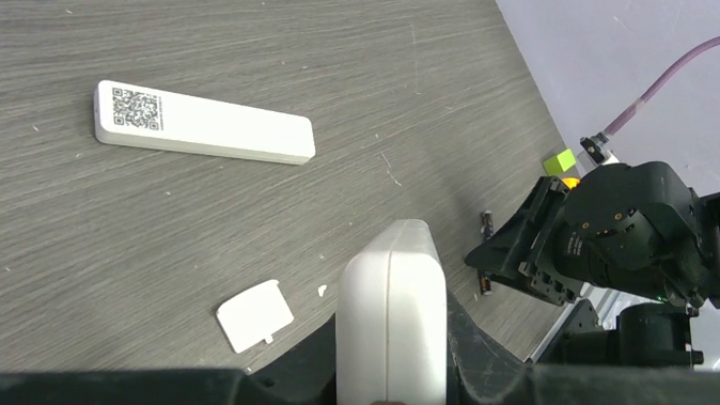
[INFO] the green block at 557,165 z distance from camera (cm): 65.1
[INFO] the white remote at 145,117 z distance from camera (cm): 29.3
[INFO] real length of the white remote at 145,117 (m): 0.149
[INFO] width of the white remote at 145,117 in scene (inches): 1.5
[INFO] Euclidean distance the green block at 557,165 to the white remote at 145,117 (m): 0.522
